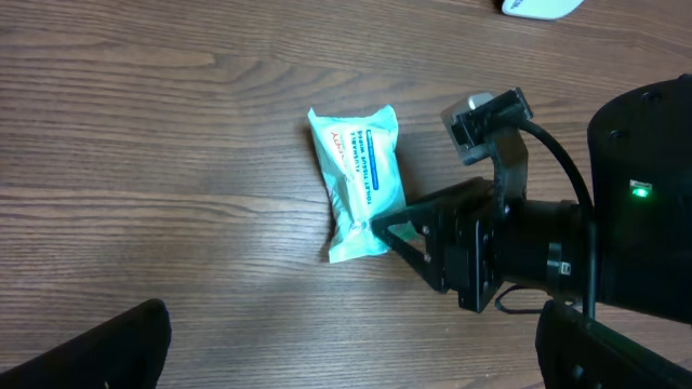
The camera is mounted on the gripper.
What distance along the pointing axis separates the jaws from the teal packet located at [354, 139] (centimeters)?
20.1 centimeters

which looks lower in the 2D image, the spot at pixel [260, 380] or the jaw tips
The spot at pixel [260, 380]

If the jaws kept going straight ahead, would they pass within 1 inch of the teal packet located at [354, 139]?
Yes

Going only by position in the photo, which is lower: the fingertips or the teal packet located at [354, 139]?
The fingertips

